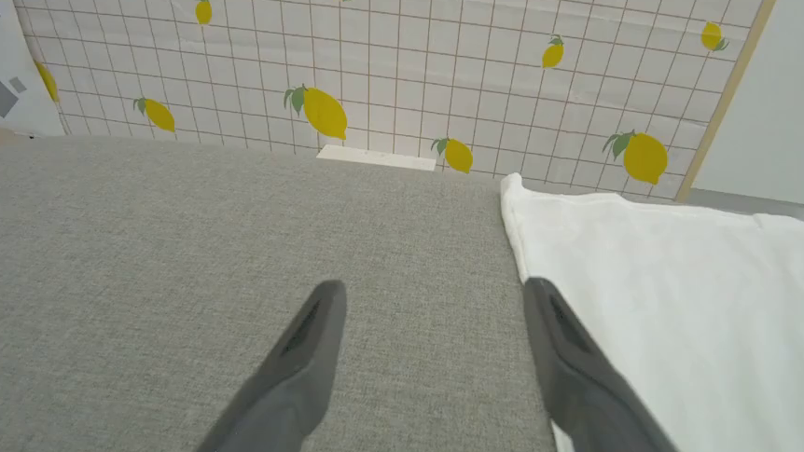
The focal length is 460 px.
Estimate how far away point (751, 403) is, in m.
0.19
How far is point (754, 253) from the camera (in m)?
0.29
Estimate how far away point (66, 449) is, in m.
0.16
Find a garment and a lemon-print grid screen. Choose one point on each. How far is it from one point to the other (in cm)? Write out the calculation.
Garment: pixel (775, 332), depth ≈ 22.9 cm
Lemon-print grid screen: pixel (383, 45), depth ≈ 77.2 cm
Offset in the image plane ≈ 47.1 cm
Depth offset = 77.2 - 22.9 = 54.3 cm
Straight-line distance = √(offset in the image plane² + depth offset²) = √(47.1² + 54.3²) = 71.9 cm
